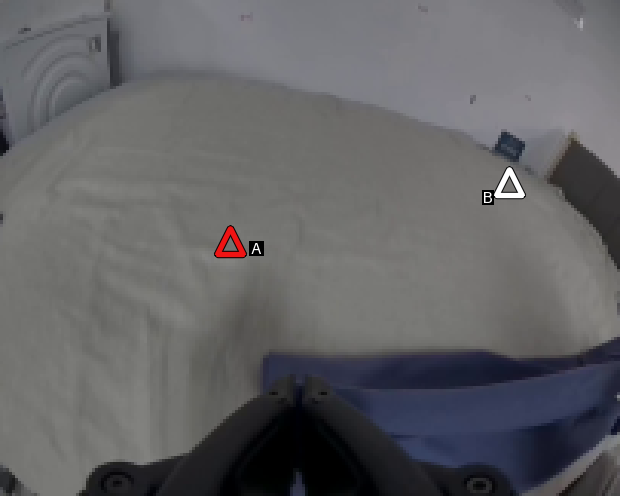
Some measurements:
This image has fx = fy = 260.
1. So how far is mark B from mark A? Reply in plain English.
Mark A lies at a distance from mark B of about 0.869 m.
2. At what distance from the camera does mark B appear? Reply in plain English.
From the viewpoint of this photo, mark B is 0.680 m away.
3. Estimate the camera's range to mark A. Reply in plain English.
Along the camera's viewing axis, mark A is 0.286 m out.
